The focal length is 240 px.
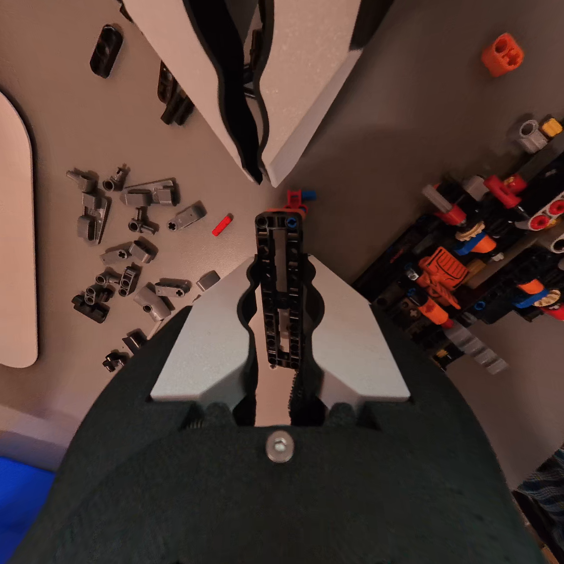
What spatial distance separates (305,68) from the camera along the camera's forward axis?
59mm

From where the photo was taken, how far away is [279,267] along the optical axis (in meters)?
0.136

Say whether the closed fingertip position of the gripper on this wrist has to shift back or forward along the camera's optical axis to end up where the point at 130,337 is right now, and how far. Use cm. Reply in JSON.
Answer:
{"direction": "forward", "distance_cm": 3.6}

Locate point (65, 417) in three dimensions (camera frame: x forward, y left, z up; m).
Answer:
(0.247, 0.226, -0.142)

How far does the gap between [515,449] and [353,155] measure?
0.903ft

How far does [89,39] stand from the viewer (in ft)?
0.402

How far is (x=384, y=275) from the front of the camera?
0.463 ft

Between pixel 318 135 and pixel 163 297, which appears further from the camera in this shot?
pixel 163 297

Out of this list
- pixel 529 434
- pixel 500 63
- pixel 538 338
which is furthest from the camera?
pixel 529 434

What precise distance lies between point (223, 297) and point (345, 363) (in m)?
0.054

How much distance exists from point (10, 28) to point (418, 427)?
25.1cm

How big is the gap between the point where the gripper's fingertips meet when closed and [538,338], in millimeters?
184

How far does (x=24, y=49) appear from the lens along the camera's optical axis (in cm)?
12.7

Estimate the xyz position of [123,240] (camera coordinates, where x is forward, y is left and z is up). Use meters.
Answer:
(0.164, 0.110, 0.029)

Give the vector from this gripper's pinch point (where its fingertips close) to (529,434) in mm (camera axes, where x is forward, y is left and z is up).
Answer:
(42, -203, -141)

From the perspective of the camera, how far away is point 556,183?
0.335 feet

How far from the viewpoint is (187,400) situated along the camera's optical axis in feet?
0.203

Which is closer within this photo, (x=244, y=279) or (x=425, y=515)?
(x=425, y=515)

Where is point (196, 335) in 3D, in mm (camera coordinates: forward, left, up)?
(80, 29, -18)

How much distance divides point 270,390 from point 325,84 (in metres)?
0.206

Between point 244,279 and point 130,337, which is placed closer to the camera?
point 244,279

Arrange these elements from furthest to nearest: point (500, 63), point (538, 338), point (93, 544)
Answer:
point (538, 338)
point (500, 63)
point (93, 544)

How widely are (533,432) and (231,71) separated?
312 mm

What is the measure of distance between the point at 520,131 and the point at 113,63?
0.210m

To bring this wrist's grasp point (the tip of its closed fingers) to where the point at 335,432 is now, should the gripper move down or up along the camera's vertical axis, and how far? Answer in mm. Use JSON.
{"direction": "down", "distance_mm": 48}

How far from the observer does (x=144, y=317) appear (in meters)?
0.188

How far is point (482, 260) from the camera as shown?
13.7cm
